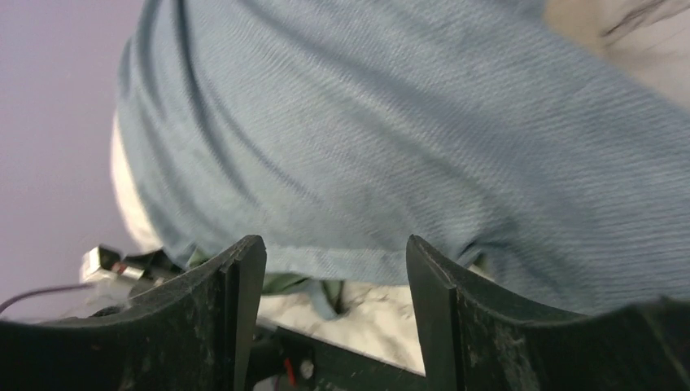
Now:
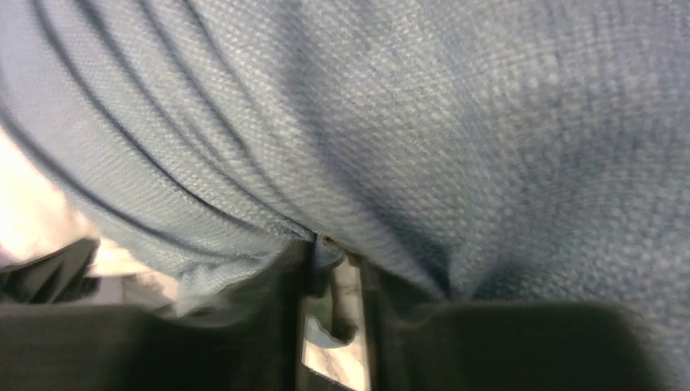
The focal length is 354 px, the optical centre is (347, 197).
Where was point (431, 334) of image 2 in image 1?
on the gripper
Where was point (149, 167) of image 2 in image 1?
[242, 146]
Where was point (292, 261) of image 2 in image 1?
on the gripper
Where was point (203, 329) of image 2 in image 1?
on the gripper
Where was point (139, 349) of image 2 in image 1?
on the gripper
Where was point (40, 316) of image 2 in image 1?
on the gripper
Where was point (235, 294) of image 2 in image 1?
on the gripper
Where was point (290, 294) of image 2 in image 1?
on the gripper
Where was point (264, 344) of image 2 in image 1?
on the gripper
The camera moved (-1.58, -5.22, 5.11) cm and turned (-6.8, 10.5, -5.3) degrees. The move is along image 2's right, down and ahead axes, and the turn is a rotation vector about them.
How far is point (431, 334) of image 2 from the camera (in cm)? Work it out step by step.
In image 1: it moves with the camera, so can't triangulate
Depth by eye ≈ 3.8 cm
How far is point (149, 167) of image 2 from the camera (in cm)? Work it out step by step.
In image 1: (242, 146)
Lens distortion: small
Without the rotation = (242, 146) rotated by (6.8, -10.5, 5.3) degrees = (170, 83)
Disparity in y = 83 - 167 = -84 px
Pixels from centre = 83 - 197 = -114 px
Depth = (focal length * move down - pixels from centre * move ahead) / disparity = (354 * (-5.22) - (-114) * 5.11) / (-84) = (-1847.88 - (-582.54)) / (-84) = -1265.34 / (-84) = 15.1 cm
